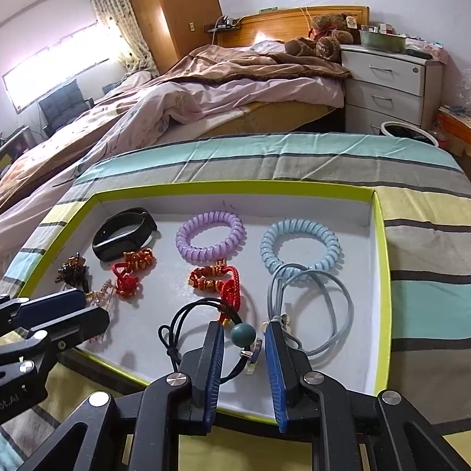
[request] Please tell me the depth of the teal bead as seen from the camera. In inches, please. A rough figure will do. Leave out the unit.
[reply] 5
